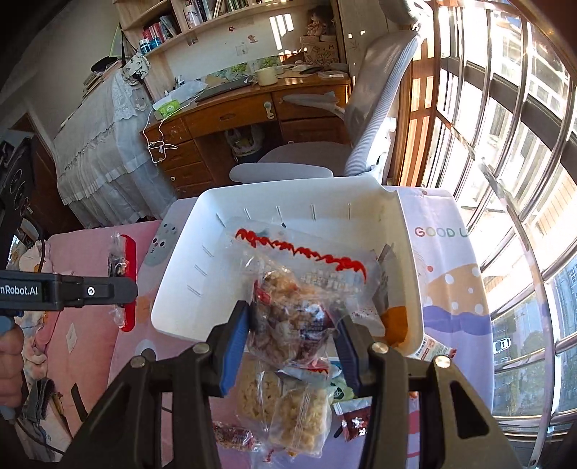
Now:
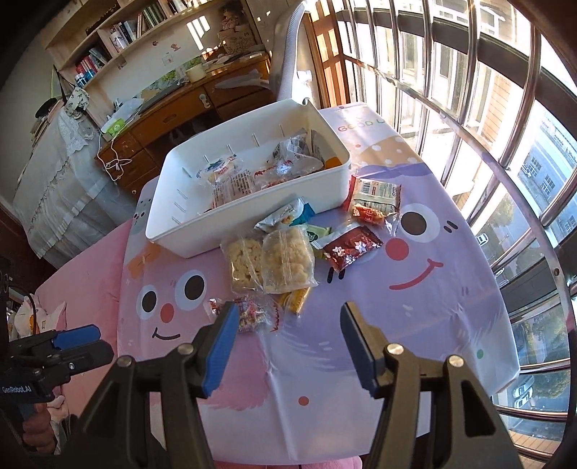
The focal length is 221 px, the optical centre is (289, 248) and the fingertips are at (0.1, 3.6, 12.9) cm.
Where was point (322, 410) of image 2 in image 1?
out of view
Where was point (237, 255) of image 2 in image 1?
[250, 383]
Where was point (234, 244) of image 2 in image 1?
[251, 363]
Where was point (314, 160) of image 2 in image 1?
[375, 283]
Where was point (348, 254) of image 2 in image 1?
[364, 427]
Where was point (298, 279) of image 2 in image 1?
[305, 446]
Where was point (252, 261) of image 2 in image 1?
[265, 400]
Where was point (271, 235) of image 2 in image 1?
[293, 390]
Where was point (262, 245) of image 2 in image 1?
[281, 388]
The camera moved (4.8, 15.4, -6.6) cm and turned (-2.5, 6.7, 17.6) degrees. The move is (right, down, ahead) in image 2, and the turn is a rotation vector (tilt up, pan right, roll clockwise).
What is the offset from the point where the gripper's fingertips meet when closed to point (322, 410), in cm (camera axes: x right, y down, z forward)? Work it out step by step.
Same point in image 1: out of view, so can't triangulate
Estimated depth: about 20.5 cm
Right of the camera: about 3.9 cm
Down from the camera: about 18.8 cm
From the fingertips = (right, down, depth) - fingertips = (3.9, 18.8, 20.5) - (0.1, 3.6, 12.9) = (3.8, 15.2, 7.6) cm
Would the fingertips close on that exact spot? no
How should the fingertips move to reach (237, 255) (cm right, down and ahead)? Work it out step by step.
Same point in image 1: (250, 383)
Lens distortion: too large to triangulate
Estimated depth: about 29.6 cm
Right of the camera = (x - centre x) * depth / focal length = (237 - 289) * 29.6 / 221 = -7.0 cm
Down from the camera = (y - centre y) * depth / focal length = (255 - 248) * 29.6 / 221 = 0.9 cm
From the fingertips = (right, down, depth) - fingertips = (-7.0, 0.9, 29.6) - (0.1, 3.6, 12.9) = (-7.1, -2.7, 16.7) cm
Would the fingertips close on that exact spot? no
